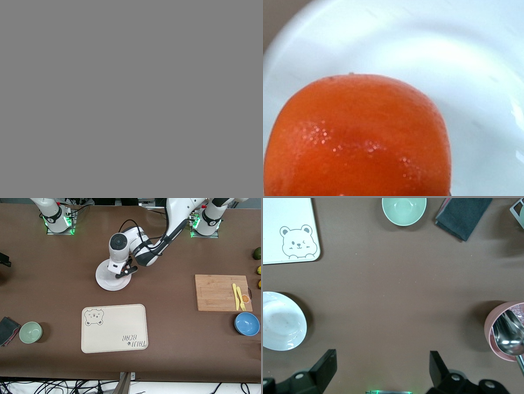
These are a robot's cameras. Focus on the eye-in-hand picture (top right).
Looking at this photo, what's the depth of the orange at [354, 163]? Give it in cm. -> It's 11.6 centimetres away.
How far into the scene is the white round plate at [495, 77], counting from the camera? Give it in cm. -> Roughly 21.1 centimetres.
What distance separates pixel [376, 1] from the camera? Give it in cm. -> About 18.7 centimetres from the camera.
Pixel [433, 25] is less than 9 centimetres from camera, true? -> No
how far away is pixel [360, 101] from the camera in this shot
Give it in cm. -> Looks like 12.2 centimetres.
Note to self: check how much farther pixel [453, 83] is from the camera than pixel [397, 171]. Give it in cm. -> Approximately 9.6 centimetres.
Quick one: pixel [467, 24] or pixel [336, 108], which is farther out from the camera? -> Pixel [467, 24], I'd say.
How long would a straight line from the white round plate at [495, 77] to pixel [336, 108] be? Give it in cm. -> About 12.4 centimetres, straight-line.
